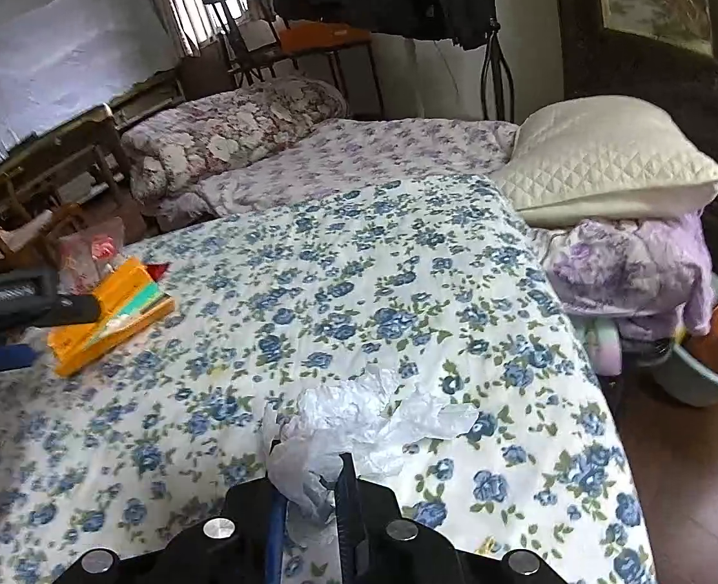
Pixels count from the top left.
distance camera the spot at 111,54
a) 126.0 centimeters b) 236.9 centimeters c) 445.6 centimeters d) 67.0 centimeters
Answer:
b
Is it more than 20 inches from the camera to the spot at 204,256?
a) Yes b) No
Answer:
b
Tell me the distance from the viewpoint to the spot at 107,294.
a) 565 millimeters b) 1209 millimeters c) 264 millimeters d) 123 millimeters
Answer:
c
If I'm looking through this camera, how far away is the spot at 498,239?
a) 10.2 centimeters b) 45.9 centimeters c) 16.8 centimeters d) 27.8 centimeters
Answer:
d
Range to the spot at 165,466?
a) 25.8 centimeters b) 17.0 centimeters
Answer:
b
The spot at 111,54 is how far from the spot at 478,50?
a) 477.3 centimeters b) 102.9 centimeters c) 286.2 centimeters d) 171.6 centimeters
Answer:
c
